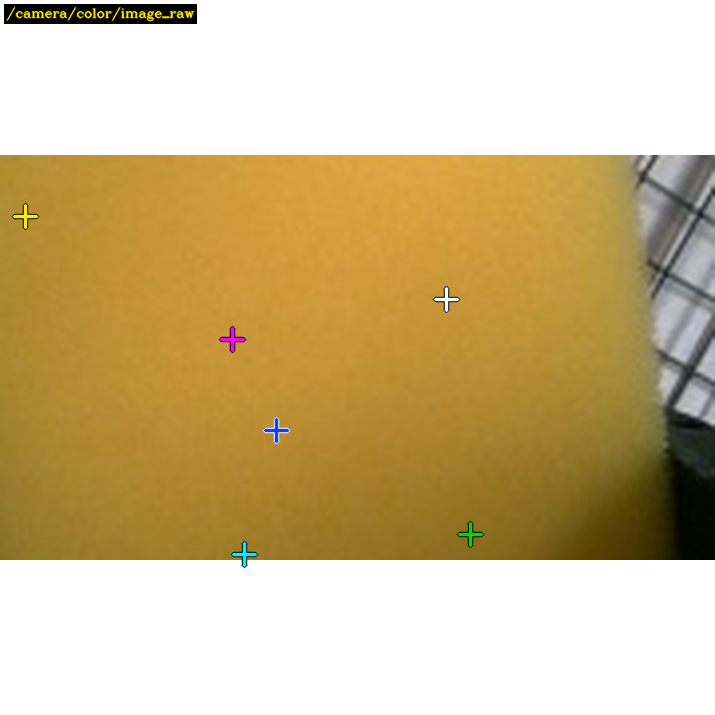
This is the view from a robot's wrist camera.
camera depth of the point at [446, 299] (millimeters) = 76
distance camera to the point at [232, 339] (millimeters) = 72
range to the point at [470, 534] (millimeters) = 77
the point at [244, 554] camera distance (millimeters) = 73
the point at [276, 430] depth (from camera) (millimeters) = 73
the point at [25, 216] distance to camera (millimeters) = 68
